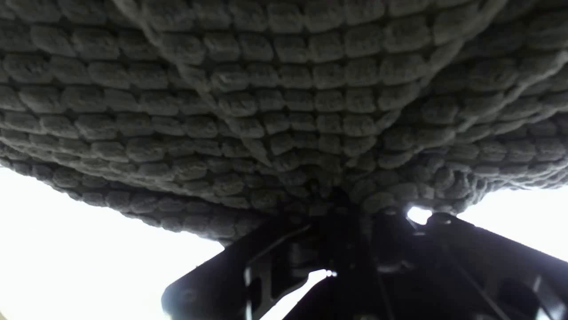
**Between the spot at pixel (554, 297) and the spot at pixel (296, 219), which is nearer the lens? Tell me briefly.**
The spot at pixel (554, 297) is closest.

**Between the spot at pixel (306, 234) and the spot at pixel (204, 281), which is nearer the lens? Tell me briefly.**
The spot at pixel (204, 281) is closest.

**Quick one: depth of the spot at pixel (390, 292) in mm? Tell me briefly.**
87 millimeters, roughly.

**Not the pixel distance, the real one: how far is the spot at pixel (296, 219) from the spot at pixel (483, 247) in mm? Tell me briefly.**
They're about 62 millimeters apart.

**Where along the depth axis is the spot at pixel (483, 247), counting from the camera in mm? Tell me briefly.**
Maybe 105 millimeters.

